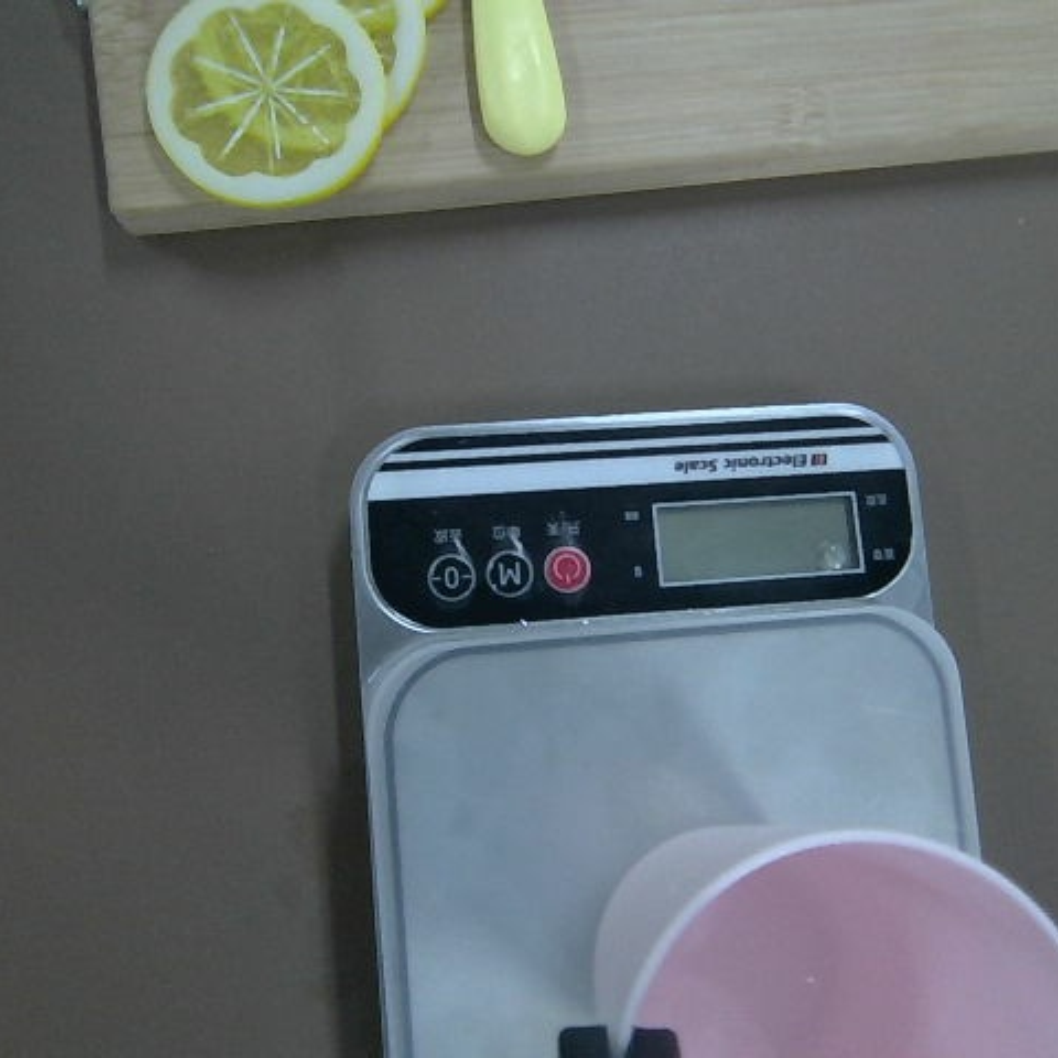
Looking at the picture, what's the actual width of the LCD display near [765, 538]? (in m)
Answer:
About 0.020 m.
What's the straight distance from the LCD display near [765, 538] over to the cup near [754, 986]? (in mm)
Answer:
Close to 106 mm.
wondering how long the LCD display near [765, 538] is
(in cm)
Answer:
close to 5.2 cm
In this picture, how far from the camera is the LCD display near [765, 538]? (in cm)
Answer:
About 26.2 cm from the camera.
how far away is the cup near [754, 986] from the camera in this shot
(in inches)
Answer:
The cup near [754, 986] sits about 9.0 in away.
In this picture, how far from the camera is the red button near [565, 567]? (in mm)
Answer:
Looks like 255 mm.
